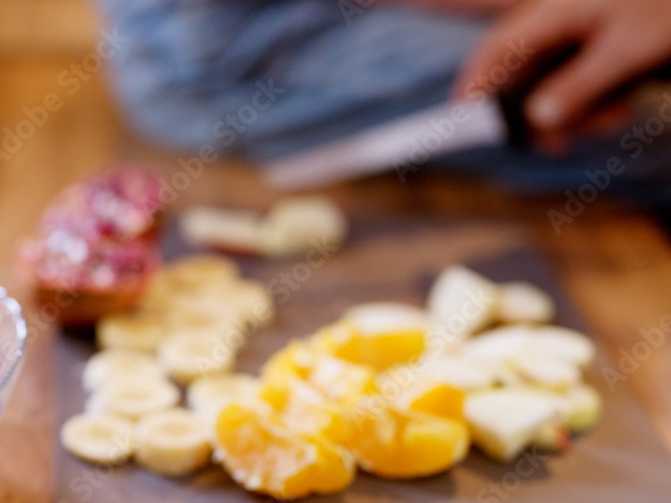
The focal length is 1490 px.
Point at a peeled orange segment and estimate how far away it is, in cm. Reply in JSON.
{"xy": [278, 455], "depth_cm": 67.6}
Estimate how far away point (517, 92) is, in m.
0.948
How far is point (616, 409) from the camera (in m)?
0.746
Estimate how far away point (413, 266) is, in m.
0.891
